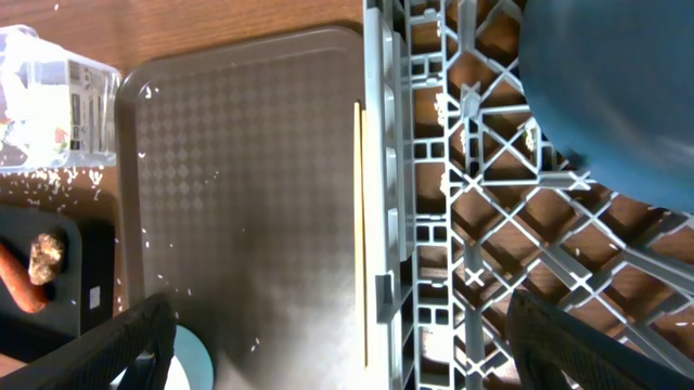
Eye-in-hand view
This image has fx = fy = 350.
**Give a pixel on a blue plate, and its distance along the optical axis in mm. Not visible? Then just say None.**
(618, 98), 168 millimetres

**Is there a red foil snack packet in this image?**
Nope.

